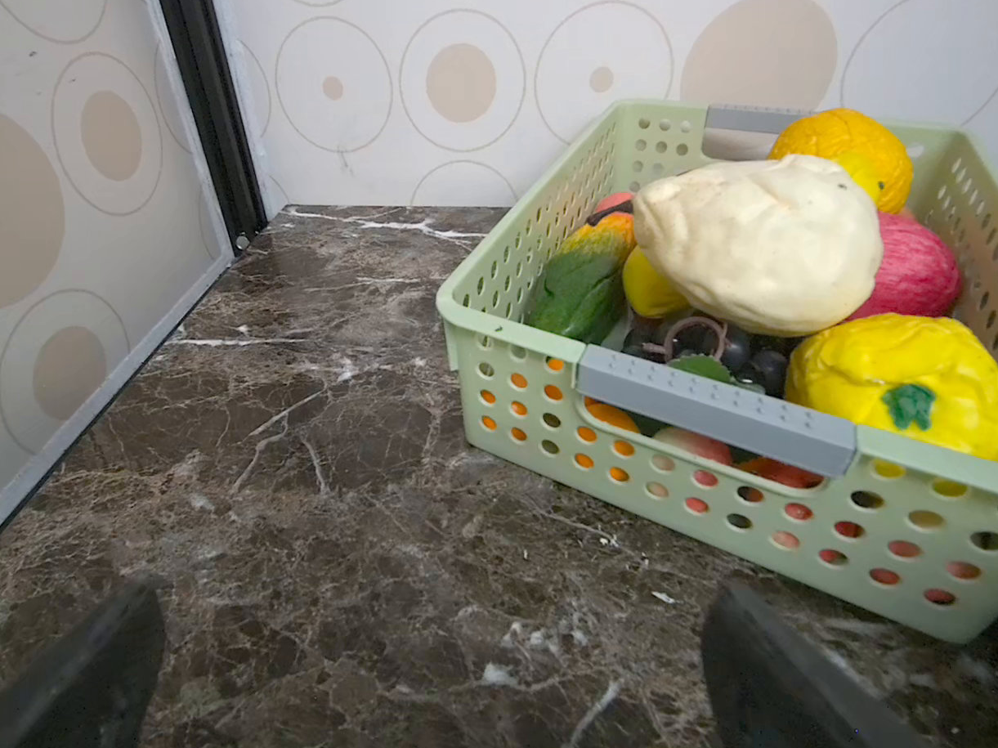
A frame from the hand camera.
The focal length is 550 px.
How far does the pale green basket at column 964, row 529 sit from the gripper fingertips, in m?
0.166 metres
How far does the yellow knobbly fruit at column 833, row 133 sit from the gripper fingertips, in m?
0.340 metres
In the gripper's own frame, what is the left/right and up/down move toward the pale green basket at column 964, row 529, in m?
right by 0.154 metres and down by 0.036 metres
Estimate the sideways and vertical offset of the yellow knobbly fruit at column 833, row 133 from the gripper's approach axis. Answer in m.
right by 0.229 metres and up by 0.030 metres
